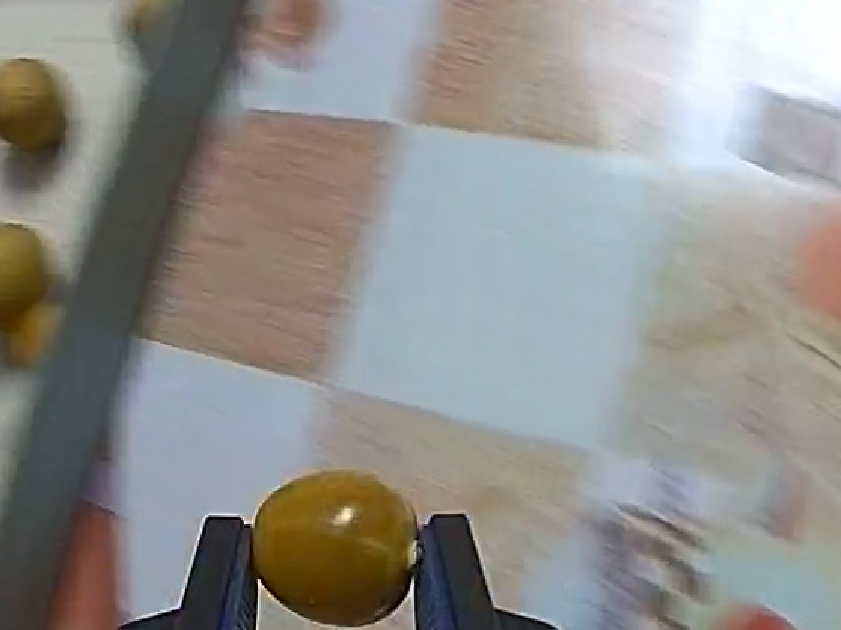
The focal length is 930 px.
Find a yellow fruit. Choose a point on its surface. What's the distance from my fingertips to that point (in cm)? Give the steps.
Where the fingertips would meet: pixel (337, 570), depth ≈ 12.9 cm
Yellow fruit: pixel (332, 534), depth ≈ 11.6 cm
Forward = object depth − fingertip depth = 11.6 − 12.9 = -1.3 cm
Right of the fingertips ≈ -0.1 cm
Down from the fingertips ≈ -0.9 cm
Total distance = √(forward² + right² + down²) = √((-1.3)² + (-0.1)² + (-0.9)²) = 1.6 cm
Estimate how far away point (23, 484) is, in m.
0.201
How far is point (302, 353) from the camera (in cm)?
21.7
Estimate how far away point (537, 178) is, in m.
0.207
